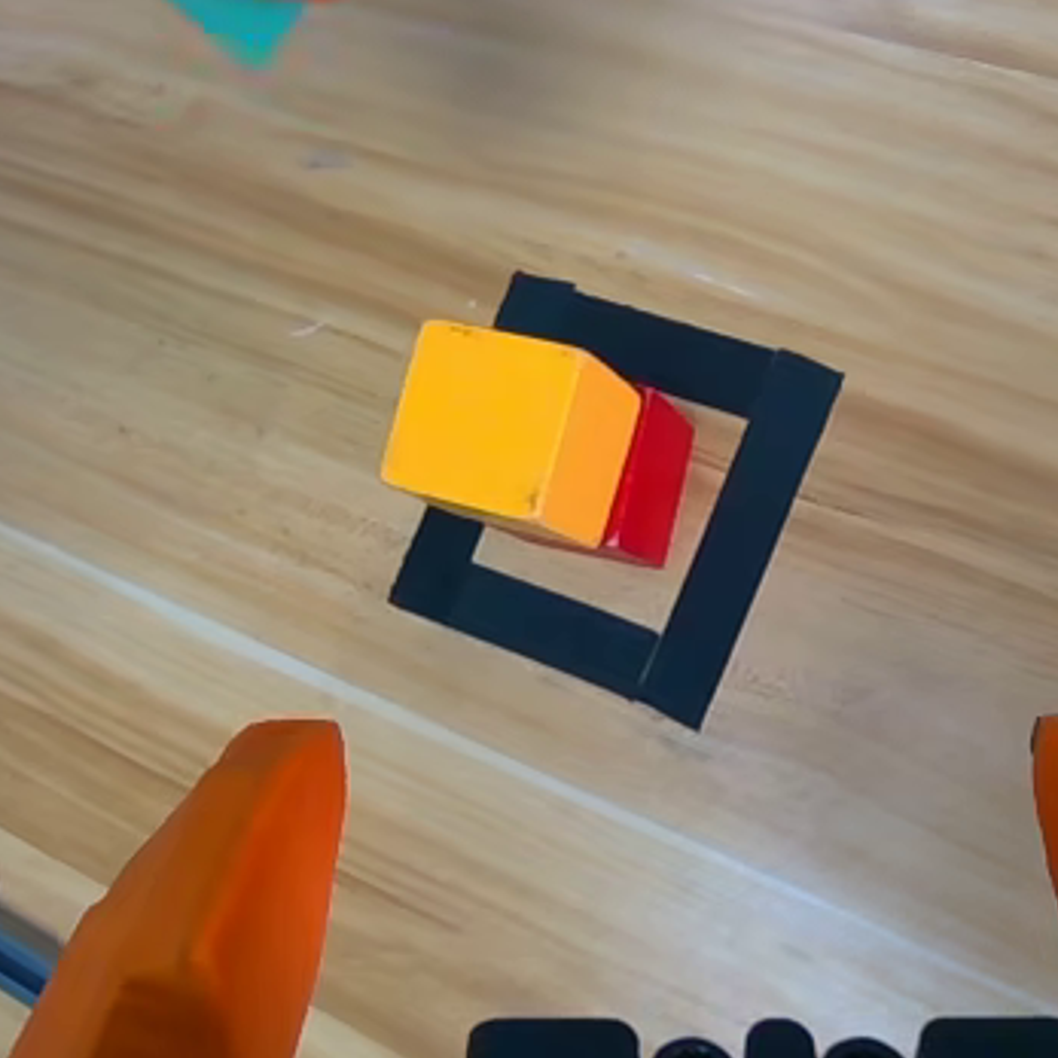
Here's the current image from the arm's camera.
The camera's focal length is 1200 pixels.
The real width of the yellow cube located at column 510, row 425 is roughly 5.2 cm.
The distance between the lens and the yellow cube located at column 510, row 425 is 25.5 cm.
